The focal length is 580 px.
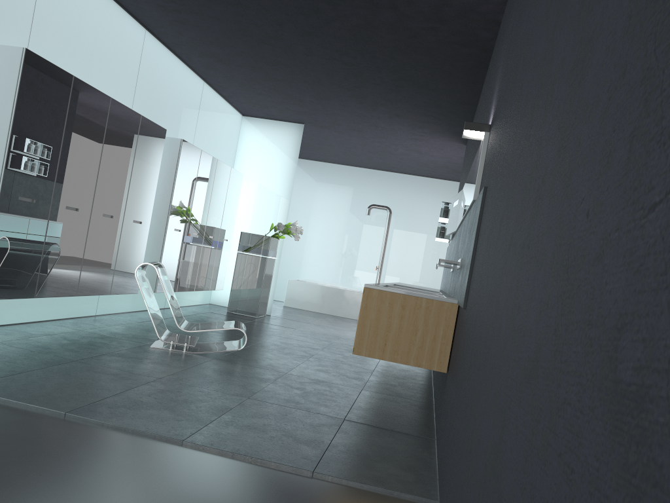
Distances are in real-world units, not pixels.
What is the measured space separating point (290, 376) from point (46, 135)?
3.29 metres

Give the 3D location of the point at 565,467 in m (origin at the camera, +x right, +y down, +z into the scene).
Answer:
(0.38, 0.33, 0.94)

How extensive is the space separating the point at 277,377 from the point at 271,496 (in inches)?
110

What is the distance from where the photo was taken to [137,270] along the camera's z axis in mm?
6041

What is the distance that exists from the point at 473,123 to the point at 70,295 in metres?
4.53

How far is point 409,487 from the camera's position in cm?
335

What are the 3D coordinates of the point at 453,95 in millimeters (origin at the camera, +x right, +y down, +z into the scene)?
(1643, -2338, 8071)

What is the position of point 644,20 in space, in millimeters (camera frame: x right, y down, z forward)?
(502, -394, 941)

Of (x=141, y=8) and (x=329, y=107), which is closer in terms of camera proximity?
(x=141, y=8)

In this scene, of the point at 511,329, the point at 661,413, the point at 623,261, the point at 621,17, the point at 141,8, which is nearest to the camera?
the point at 661,413

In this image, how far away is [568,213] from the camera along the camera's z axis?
1.25 meters

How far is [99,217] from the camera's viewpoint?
652 centimetres

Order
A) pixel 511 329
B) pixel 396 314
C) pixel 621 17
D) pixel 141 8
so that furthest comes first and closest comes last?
pixel 141 8 > pixel 396 314 > pixel 511 329 > pixel 621 17

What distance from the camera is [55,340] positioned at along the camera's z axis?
563 cm

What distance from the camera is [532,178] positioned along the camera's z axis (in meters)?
1.85

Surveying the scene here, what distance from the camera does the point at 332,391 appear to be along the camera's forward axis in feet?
18.0

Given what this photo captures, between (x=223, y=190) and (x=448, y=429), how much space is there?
7476mm

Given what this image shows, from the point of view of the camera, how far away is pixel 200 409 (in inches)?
165

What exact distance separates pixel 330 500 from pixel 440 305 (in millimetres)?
1864

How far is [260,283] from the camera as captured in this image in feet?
34.4

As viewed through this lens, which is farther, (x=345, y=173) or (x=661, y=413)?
(x=345, y=173)

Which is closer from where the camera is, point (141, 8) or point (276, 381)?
point (276, 381)

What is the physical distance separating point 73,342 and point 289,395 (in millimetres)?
2263
